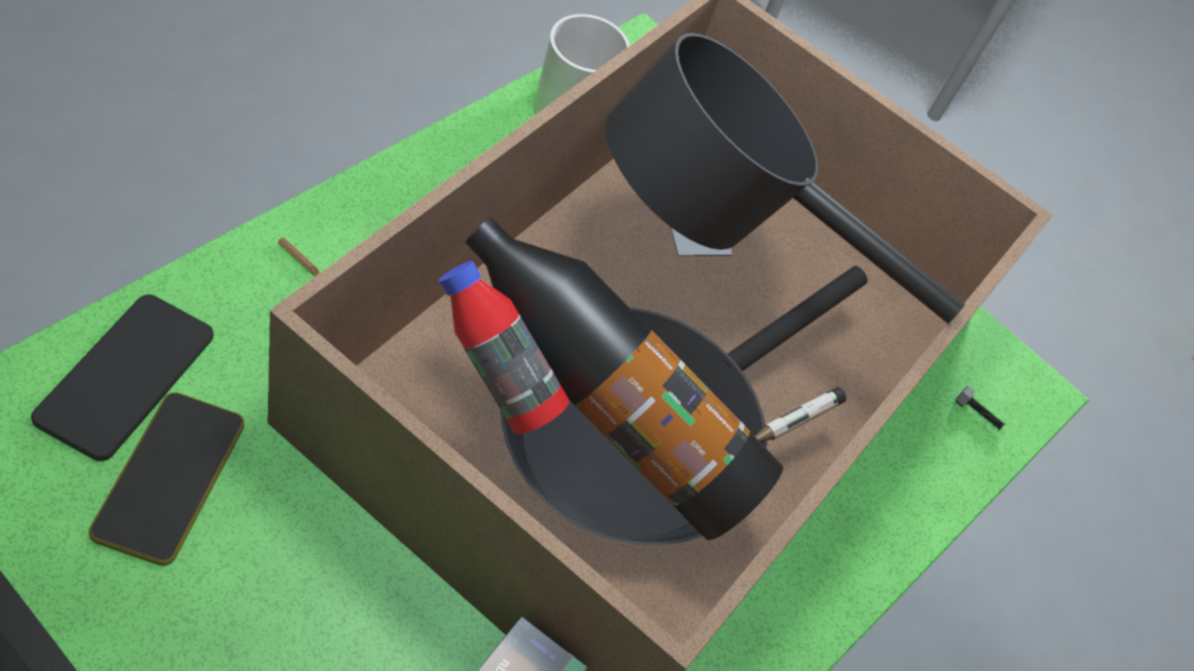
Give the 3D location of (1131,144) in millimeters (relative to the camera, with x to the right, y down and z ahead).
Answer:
(1089, -388, 2606)

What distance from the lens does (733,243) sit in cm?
113.6

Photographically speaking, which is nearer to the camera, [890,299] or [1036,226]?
[1036,226]

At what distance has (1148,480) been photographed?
2.127m

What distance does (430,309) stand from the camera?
1.189 metres

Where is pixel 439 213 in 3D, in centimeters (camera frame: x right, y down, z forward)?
(-13.1, -10.1, 106.5)

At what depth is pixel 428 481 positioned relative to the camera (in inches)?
37.52

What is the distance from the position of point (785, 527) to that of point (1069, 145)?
1.878 m

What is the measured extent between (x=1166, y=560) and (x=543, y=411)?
1.456m

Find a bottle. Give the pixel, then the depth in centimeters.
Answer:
[631,384], 100.0 centimeters

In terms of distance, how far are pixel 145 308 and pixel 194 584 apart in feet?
0.857

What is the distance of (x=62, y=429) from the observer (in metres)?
1.038

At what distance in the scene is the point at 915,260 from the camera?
132.4 cm

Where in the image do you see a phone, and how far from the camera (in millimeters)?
(122, 377), 1076 millimeters

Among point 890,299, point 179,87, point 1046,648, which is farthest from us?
point 179,87

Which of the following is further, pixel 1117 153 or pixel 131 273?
pixel 1117 153

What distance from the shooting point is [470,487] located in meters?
0.915

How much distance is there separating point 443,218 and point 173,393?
27.1 centimetres

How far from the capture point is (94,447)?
103.6cm
